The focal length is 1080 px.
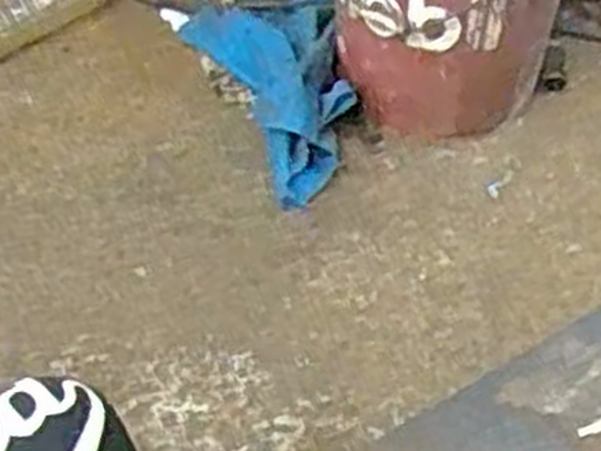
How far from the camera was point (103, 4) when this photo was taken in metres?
1.45

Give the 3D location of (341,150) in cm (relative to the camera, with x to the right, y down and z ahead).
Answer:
(5.0, -9.1, 132.1)

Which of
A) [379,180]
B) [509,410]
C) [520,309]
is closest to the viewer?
[509,410]

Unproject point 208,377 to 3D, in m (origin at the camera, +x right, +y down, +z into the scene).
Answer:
(-0.095, 0.157, 1.113)

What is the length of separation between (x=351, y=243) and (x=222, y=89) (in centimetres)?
30.1

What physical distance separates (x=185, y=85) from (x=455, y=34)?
367 millimetres

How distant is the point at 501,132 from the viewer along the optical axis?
134.1 cm

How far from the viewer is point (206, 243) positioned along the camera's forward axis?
1.24 meters

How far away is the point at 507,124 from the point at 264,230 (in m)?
0.33

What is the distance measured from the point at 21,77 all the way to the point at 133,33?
15.9 cm

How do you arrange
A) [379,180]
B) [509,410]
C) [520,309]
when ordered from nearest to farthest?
[509,410] < [520,309] < [379,180]

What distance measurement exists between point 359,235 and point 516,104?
0.843 feet

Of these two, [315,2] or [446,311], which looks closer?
[446,311]

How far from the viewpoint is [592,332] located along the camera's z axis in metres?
0.70

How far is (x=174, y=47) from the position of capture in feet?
4.71

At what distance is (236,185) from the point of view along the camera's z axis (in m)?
1.29

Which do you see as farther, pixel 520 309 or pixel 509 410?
pixel 520 309

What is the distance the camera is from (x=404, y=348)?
1.14 m

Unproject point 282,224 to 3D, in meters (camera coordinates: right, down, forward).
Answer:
(-0.021, -0.001, 1.253)

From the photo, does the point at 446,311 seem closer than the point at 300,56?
Yes

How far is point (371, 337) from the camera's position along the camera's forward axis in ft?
3.78

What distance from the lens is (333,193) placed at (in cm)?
128.9

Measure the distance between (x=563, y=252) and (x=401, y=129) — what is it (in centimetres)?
25.1
